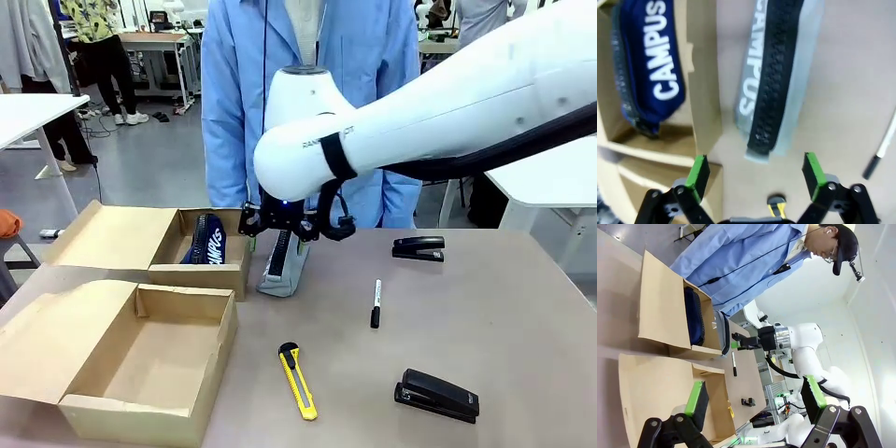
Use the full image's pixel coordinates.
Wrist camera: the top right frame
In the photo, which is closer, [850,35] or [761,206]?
[850,35]

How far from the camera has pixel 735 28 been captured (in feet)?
0.68

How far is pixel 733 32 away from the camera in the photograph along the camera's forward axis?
0.21 m

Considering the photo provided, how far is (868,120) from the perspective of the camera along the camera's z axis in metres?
0.21

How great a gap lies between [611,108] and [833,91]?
1.167 ft

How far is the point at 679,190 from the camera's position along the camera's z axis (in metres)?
0.09

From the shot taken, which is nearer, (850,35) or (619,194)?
(850,35)

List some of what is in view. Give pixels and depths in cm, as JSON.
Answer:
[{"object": "grey pouch", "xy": [772, 79], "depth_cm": 13.3}, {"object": "navy pouch", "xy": [649, 61], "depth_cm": 20.8}]

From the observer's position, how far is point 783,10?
4.48 inches

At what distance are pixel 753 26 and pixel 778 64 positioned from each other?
3.72 inches

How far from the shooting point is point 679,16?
214 mm

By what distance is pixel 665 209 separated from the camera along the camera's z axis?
8.6 cm

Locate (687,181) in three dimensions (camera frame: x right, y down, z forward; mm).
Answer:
(-39, 43, 101)

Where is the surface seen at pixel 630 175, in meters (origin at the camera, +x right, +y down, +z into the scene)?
(-0.196, 0.102, 0.228)

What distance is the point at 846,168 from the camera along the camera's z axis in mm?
246

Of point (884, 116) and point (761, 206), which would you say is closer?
point (884, 116)

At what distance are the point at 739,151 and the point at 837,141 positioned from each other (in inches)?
6.12

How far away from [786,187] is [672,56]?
0.28 metres
